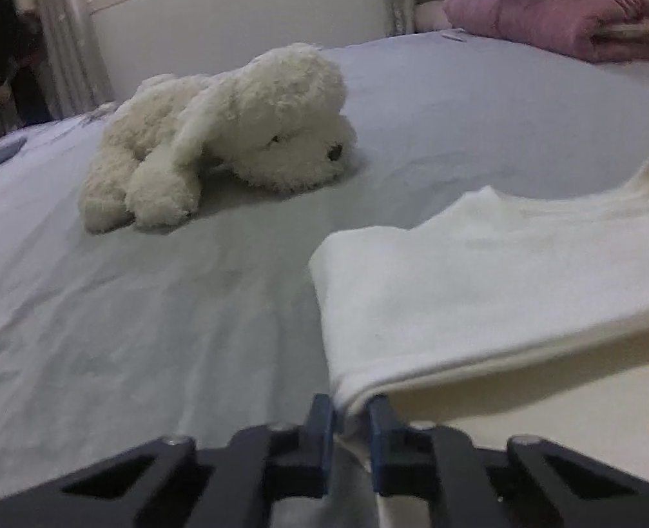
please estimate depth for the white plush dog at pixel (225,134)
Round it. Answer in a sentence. In camera coordinates, the white plush dog at pixel (225,134) has a depth of 0.37 m.
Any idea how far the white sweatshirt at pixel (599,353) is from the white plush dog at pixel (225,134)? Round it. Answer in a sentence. The 3D distance between the white sweatshirt at pixel (599,353) and the white plush dog at pixel (225,134) comes to 0.31 m.
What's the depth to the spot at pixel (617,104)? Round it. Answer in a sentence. Relative to the camera, the spot at pixel (617,104) sits at a depth of 0.48 m.
